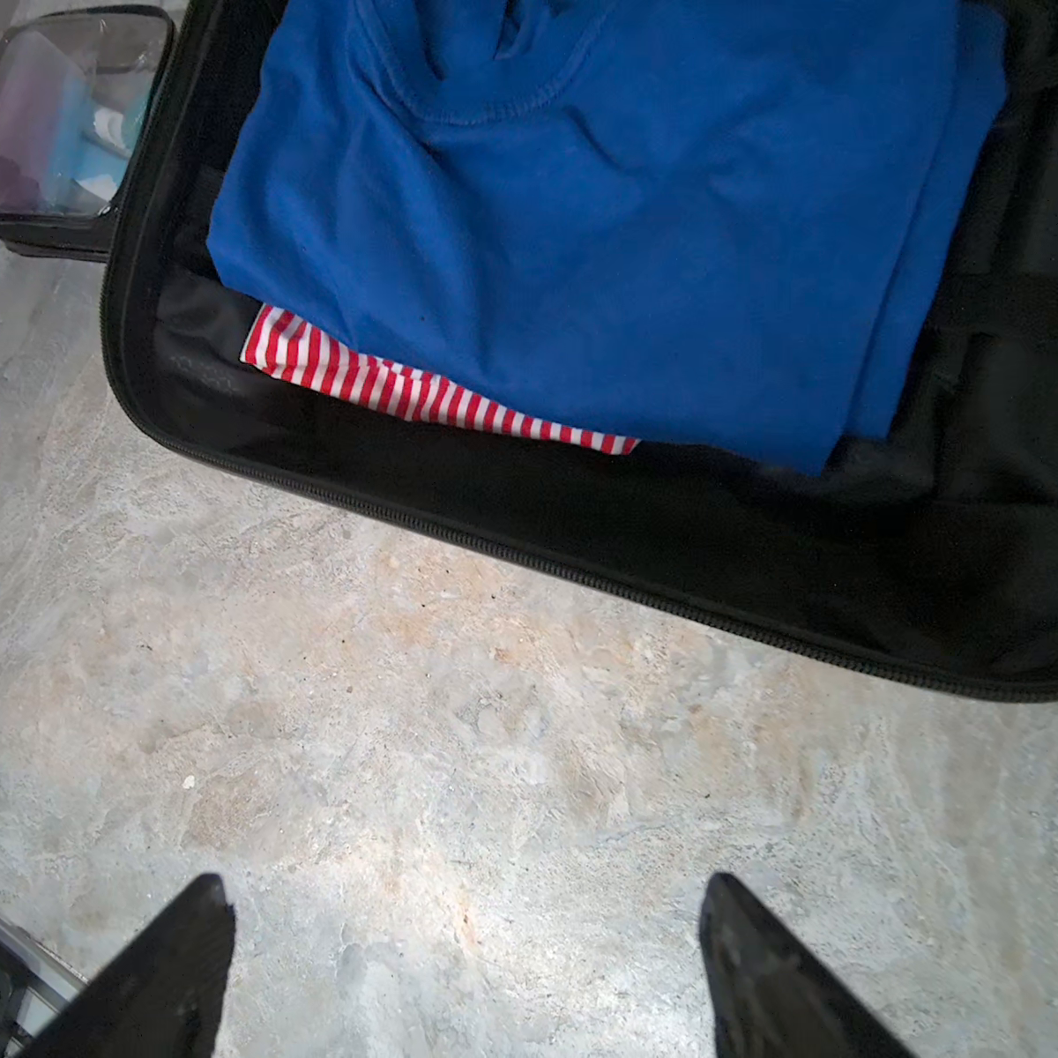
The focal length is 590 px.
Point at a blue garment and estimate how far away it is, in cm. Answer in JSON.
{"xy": [602, 207], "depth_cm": 24.3}
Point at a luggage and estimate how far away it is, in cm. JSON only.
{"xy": [1014, 553], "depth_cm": 18.8}
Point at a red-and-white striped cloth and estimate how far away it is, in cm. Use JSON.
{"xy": [291, 350], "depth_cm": 27.3}
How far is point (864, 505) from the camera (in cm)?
23.5
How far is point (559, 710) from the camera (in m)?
0.292
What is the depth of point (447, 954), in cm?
29.4
